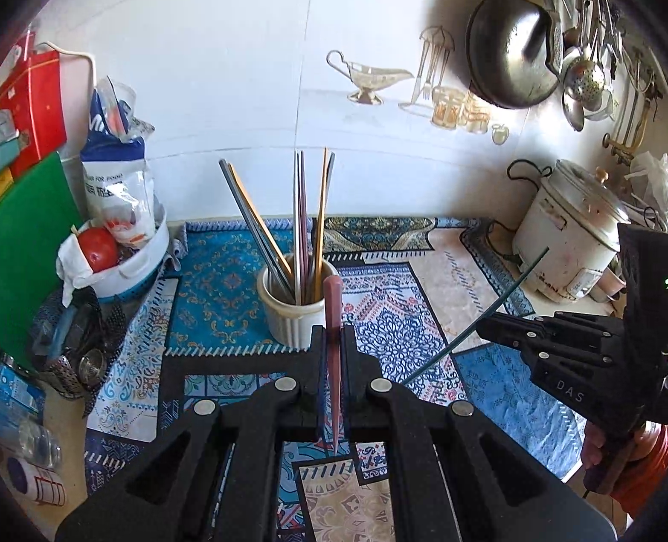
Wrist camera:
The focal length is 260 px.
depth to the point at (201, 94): 0.279 meters
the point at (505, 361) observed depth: 0.344 meters
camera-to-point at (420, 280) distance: 0.450 meters
